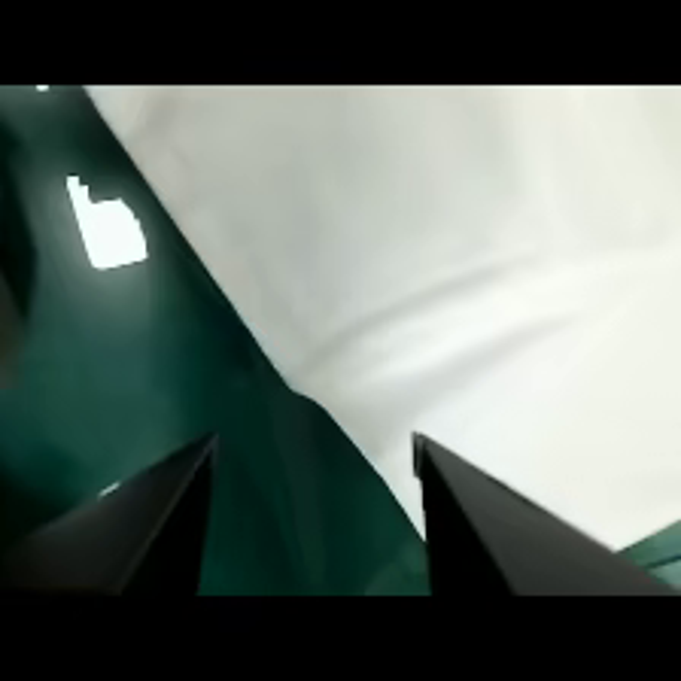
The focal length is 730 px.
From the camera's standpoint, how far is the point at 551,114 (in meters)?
0.234

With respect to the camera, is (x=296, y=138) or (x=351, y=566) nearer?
(x=296, y=138)

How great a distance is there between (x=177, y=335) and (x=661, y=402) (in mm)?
199

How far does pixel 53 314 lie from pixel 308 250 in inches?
3.30

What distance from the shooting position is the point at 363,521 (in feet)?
0.979

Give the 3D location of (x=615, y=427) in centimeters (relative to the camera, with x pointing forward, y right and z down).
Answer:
(30.2, 12.3, 3.1)

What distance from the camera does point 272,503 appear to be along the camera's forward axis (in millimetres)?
284

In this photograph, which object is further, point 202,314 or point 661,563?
point 661,563

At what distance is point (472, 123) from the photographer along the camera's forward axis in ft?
0.755

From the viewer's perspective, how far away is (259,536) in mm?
291

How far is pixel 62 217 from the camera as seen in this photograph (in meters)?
0.218

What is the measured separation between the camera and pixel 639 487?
32.3 centimetres

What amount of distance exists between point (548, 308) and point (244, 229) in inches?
4.55

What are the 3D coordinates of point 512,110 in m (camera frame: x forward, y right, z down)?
(0.231, 0.061, -0.076)

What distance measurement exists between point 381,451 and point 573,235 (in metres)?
0.106

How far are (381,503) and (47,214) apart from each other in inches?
6.58

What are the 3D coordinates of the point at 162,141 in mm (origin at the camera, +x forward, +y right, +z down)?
(213, -45, -62)

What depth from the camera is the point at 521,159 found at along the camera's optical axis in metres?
0.239

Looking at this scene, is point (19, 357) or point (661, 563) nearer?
point (19, 357)

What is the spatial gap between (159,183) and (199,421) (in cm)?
8.6

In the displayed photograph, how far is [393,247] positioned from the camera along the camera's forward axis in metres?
0.245
